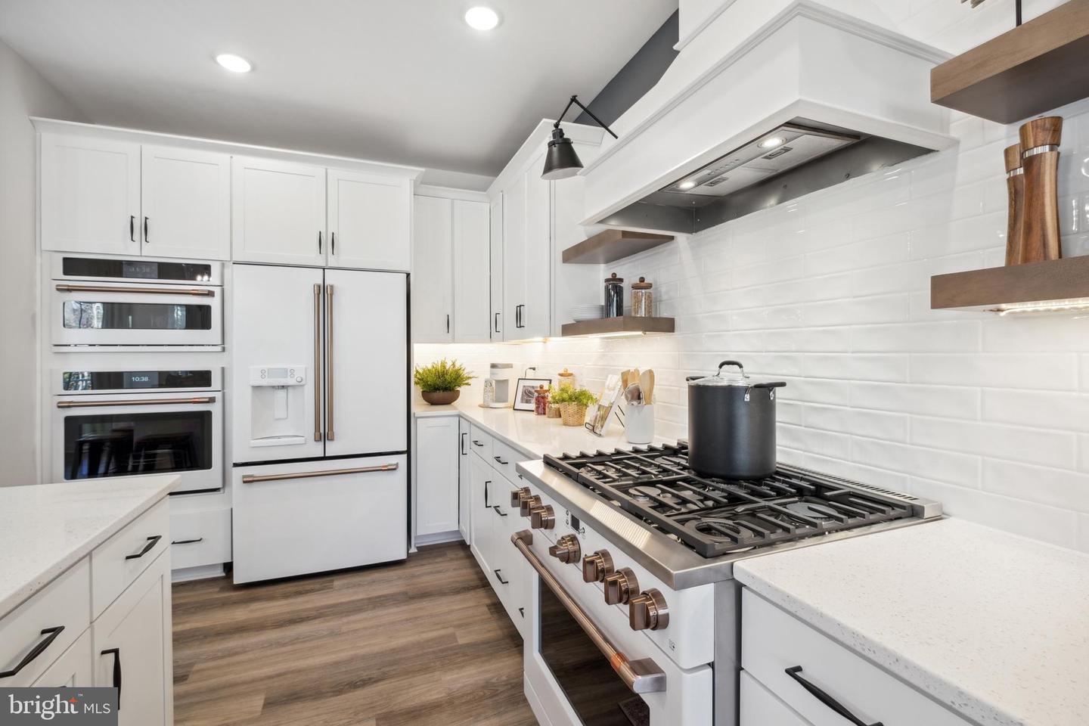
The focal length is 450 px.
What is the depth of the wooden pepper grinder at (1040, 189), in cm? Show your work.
Edge pixels: (1040, 117), (1040, 261)
Actual size: about 25.4 cm
Apparent size = 261 - 117 = 144 px
Distance = focal length * actual size / apparent size = 450 * 25.4 / 144 = 79.4 cm
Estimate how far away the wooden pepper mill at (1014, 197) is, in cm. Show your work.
Edge pixels: (1013, 144), (1014, 265)
Actual size: about 23.5 cm
Apparent size = sqrt((1014 - 1013)^2 + (265 - 144)^2) = 121 px
Distance = focal length * actual size / apparent size = 450 * 23.5 / 121 = 87.4 cm
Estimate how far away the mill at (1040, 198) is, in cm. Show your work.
Edge pixels: (1041, 116), (1040, 261)
Actual size: about 25.5 cm
Apparent size = sqrt((1041 - 1040)^2 + (261 - 116)^2) = 145 px
Distance = focal length * actual size / apparent size = 450 * 25.5 / 145 = 79.1 cm
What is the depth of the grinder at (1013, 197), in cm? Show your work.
Edge pixels: (1013, 143), (1015, 264)
Actual size: about 23.5 cm
Apparent size = sqrt((1015 - 1013)^2 + (264 - 143)^2) = 121 px
Distance = focal length * actual size / apparent size = 450 * 23.5 / 121 = 87.4 cm
